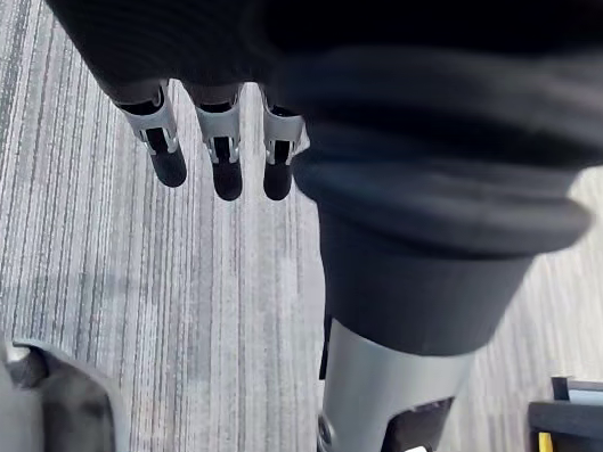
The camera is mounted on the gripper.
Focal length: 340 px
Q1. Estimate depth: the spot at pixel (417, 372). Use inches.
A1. 2.8 in

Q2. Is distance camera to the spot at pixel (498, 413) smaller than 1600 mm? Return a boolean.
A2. True

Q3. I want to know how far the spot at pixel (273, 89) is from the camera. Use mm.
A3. 67 mm

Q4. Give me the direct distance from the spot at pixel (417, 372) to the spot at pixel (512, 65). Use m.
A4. 0.056 m

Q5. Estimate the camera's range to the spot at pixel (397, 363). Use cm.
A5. 7.0 cm

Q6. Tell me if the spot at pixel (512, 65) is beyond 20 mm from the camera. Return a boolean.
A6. True

